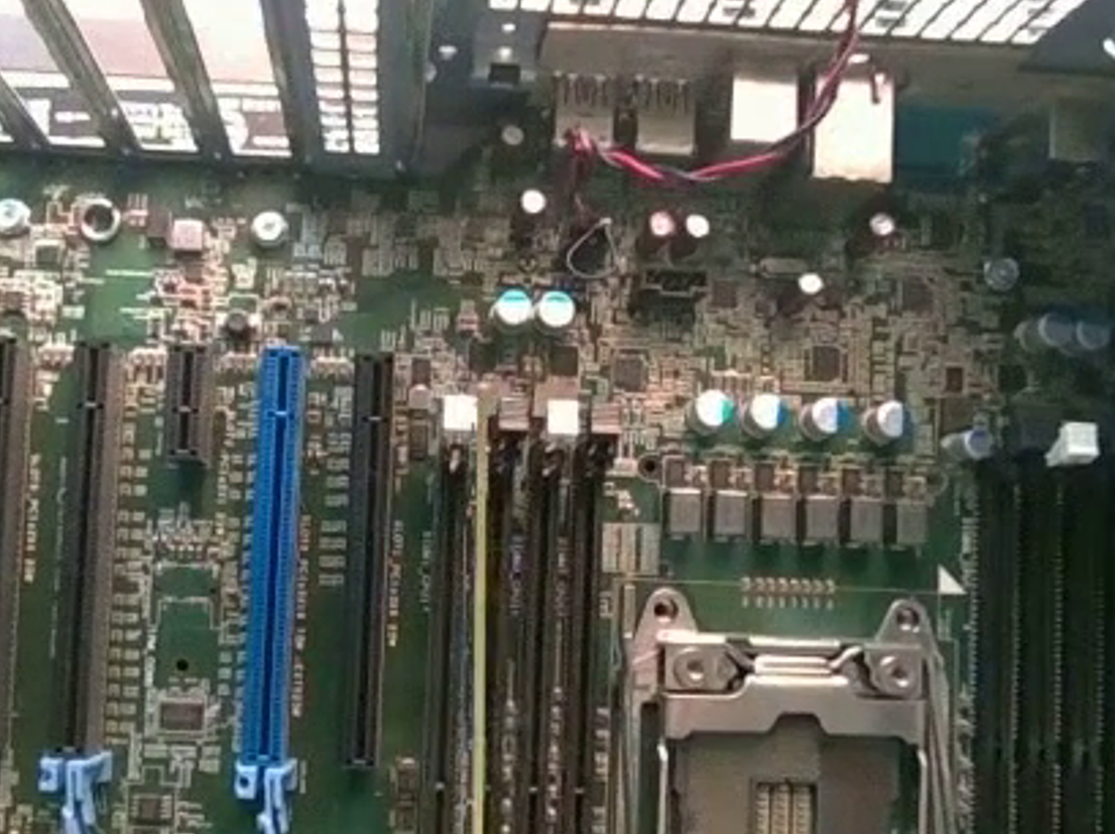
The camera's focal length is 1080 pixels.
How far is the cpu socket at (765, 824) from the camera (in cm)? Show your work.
Physical size ≈ 7.8 cm
Edge pixels: (613, 817), (959, 833)
Apparent size = sqrt((959 - 613)^2 + (833 - 817)^2) = 346 px
Depth = focal length * physical size / apparent size = 1080 * 7.8 / 346 = 24.3 cm
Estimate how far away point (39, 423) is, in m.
0.240
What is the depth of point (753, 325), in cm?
24.8
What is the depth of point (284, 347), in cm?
23.5
